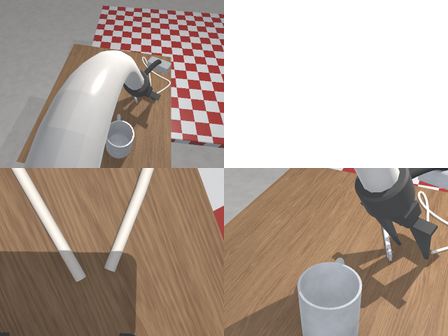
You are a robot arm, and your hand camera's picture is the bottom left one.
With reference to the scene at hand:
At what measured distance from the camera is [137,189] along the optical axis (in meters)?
0.117

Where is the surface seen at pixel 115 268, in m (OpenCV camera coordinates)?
(0.002, 0.008, 0.117)

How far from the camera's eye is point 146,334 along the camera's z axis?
125 millimetres

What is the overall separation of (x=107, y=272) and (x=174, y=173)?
0.185 ft

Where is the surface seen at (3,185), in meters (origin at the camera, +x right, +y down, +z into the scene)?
(-0.049, -0.030, 0.111)

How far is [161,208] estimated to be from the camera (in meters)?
0.124

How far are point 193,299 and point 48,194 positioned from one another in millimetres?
87

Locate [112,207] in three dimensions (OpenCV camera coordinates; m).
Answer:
(0.000, -0.021, 0.120)

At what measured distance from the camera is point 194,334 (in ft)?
0.423

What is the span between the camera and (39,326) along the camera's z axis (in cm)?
11.6

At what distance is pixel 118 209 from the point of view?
12.0cm

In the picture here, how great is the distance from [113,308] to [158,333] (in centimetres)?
2.7

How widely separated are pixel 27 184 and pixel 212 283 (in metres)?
0.100

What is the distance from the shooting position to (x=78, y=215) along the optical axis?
0.385 ft

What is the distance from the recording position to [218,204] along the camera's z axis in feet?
0.423

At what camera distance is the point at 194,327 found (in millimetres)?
129
